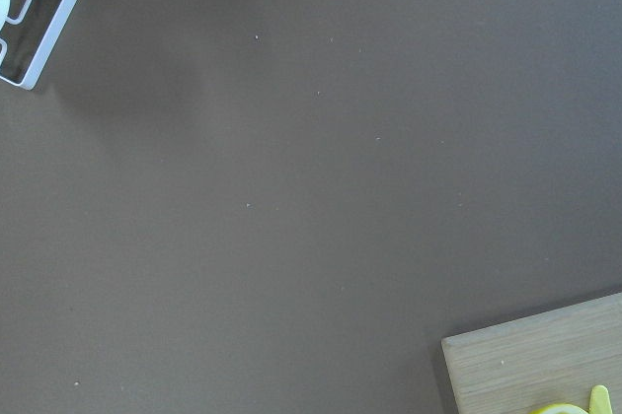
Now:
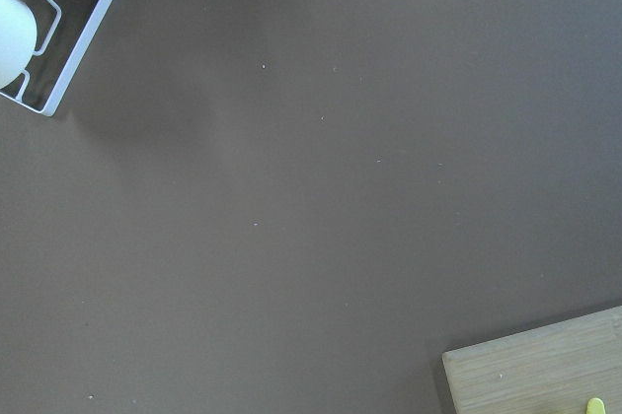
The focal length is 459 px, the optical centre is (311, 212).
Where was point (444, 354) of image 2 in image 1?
[444, 340]
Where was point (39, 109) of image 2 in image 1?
[18, 82]
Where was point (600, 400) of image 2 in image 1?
[605, 387]
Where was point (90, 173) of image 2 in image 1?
[73, 151]
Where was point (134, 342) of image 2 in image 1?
[122, 327]
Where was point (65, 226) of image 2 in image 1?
[48, 206]
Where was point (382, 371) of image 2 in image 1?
[380, 357]
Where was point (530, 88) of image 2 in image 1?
[539, 61]
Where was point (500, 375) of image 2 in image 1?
[501, 361]
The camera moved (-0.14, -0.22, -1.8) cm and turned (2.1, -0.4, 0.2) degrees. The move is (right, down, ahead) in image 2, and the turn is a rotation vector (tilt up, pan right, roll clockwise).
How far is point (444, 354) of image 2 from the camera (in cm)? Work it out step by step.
Match in image 1: (444, 340)
Lens distortion: small
Corrected for the turn = (444, 340) rotated by (-2.1, 0.4, -0.2) degrees = (449, 358)
Disparity in x = 449 - 444 = 5 px, too small to triangulate
Estimated depth ≈ 37.6 cm
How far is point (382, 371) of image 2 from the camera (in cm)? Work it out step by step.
Match in image 1: (380, 357)
Lens distortion: small
Corrected for the turn = (380, 357) rotated by (-2.1, 0.4, -0.2) degrees = (385, 376)
Disparity in y = 376 - 371 = 5 px, too small to triangulate
Estimated depth ≈ 38.2 cm
